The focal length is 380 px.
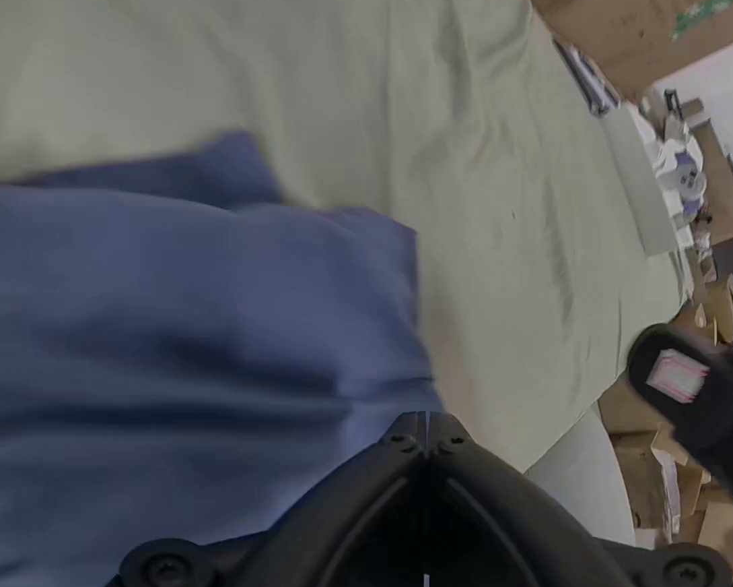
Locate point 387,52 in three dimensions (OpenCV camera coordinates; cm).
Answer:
(1.0, -17.7, 24.6)

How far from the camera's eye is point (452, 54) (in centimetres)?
29.8

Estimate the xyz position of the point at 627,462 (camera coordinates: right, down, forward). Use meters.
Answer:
(0.901, 0.646, 1.078)

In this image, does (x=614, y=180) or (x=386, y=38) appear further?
(x=614, y=180)

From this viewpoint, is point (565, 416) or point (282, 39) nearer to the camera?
point (282, 39)

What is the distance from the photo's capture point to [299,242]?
0.544 ft

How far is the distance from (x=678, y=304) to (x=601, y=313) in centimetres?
46.5

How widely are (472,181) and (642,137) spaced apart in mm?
499

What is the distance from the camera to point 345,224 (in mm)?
188

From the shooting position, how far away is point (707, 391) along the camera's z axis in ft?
0.359

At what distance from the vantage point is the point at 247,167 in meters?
0.169

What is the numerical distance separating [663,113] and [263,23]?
1.271 m

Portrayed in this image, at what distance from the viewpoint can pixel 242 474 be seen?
144 mm

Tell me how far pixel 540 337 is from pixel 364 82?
233 mm

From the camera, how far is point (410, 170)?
23.4 centimetres

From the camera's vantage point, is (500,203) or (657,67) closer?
(500,203)

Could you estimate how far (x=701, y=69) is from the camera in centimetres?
144.7

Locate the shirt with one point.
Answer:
(133, 328)
